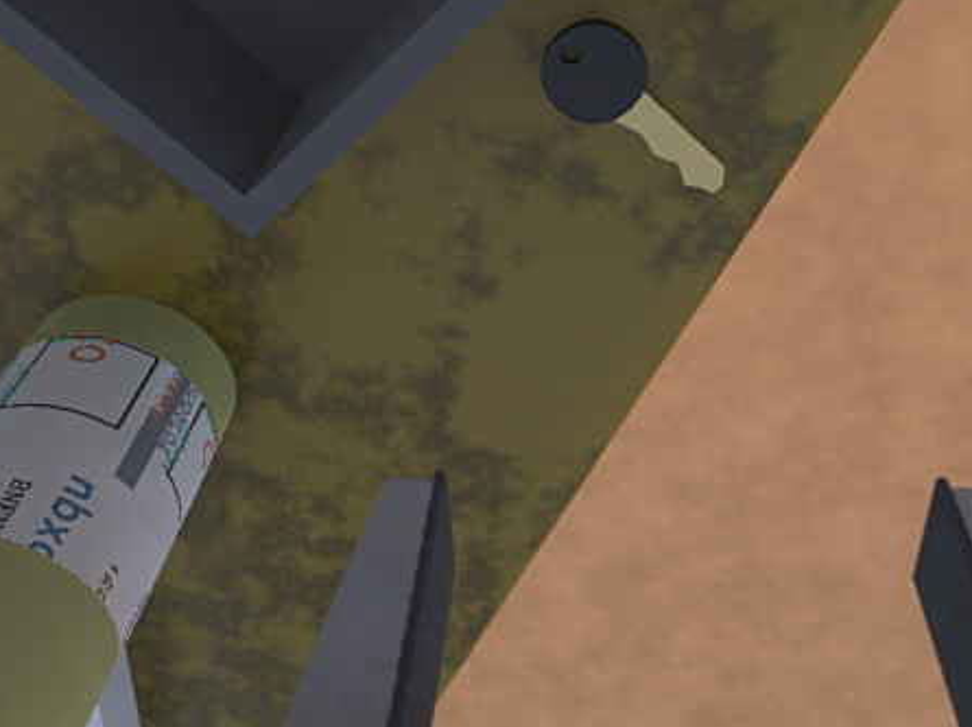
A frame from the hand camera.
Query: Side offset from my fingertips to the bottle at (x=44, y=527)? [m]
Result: left 0.105
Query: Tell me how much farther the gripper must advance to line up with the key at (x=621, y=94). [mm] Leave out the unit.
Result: 102
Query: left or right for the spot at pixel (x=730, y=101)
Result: right
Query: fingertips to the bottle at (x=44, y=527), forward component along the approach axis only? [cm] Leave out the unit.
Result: 4.1
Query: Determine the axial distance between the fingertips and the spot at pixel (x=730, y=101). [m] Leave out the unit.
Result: 0.105
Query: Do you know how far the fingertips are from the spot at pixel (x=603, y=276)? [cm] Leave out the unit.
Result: 11.2
